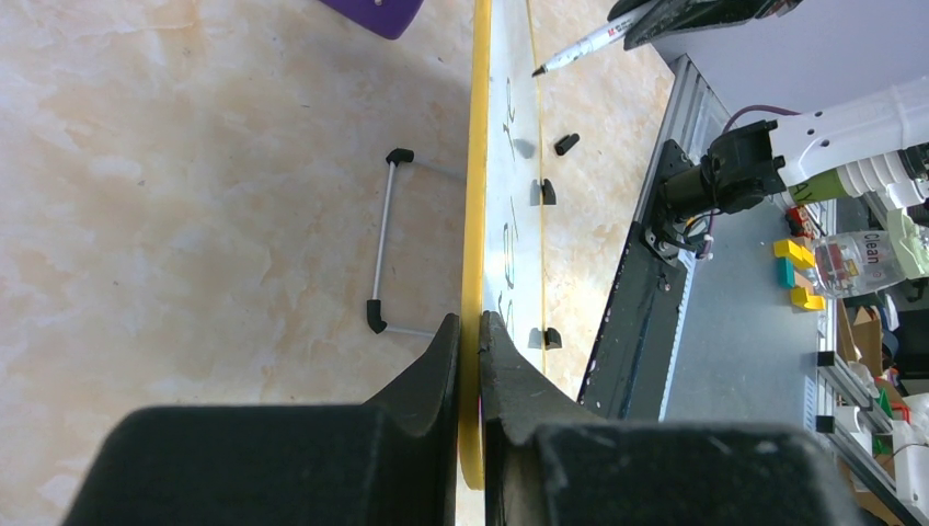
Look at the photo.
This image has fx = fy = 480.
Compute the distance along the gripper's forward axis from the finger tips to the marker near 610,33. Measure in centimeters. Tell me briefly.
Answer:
It's 17.7 centimetres.
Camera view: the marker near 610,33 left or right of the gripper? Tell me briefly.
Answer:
Hmm, right.
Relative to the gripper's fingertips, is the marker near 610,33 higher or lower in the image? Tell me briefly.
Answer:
The marker near 610,33 is higher in the image.
